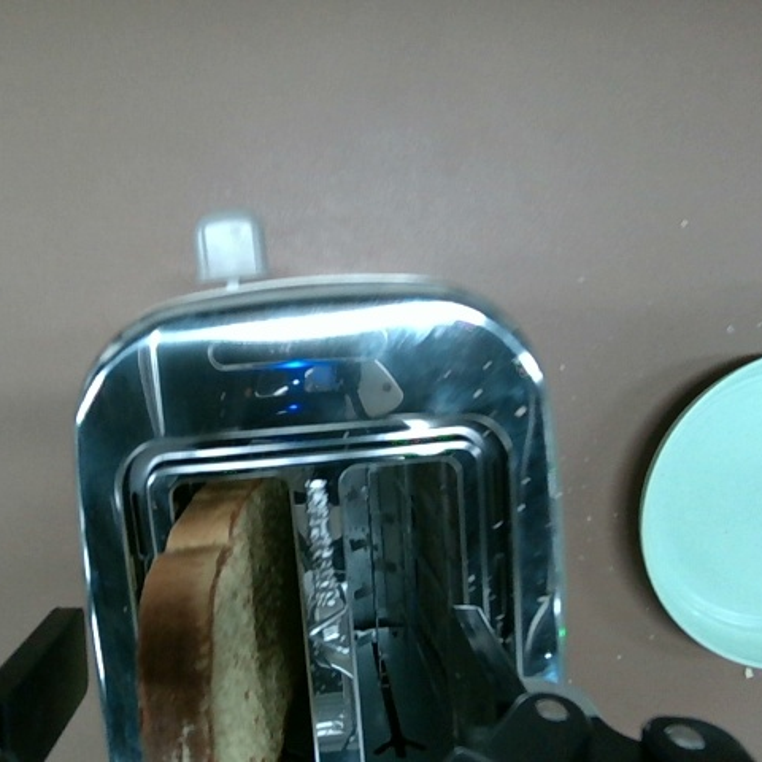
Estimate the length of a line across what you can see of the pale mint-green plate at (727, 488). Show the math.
Actual size ≈ 17.4 cm
Edges: (726, 377), (726, 656)
Size in the image = 656 − 377 = 279 px
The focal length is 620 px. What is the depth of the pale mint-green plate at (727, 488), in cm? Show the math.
Depth = focal length × actual size ÷ size in the image = 620 × 17.4 ÷ 279 = 38.7 cm
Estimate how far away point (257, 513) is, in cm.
20.7
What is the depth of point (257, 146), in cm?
35.1
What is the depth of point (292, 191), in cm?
35.4
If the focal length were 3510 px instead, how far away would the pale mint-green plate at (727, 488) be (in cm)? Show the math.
Depth = focal length × actual size ÷ size in the image = 3510 × 17.4 ÷ 279 = 218.9 cm
